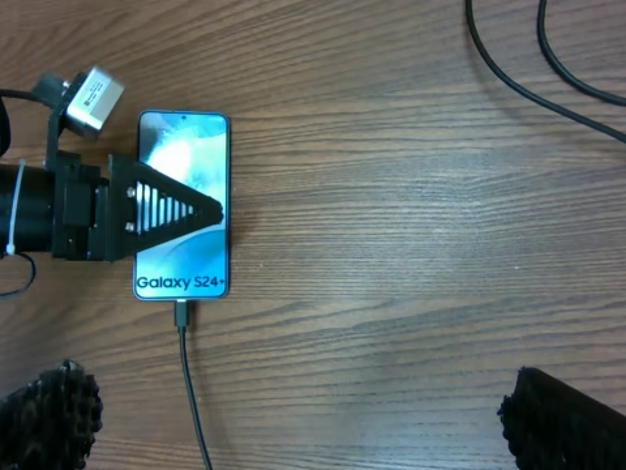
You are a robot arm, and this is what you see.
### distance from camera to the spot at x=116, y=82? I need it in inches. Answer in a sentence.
Measured from the camera, the spot at x=116, y=82 is 11.4 in away.

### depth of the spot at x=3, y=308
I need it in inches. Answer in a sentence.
The photo places the spot at x=3, y=308 at a depth of 16.5 in.

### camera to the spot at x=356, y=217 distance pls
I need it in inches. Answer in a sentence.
The distance between the lens and the spot at x=356, y=217 is 13.3 in.

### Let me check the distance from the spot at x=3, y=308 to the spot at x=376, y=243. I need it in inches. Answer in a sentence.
The distance of the spot at x=3, y=308 from the spot at x=376, y=243 is about 14.9 in.

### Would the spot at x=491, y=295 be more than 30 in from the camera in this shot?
no

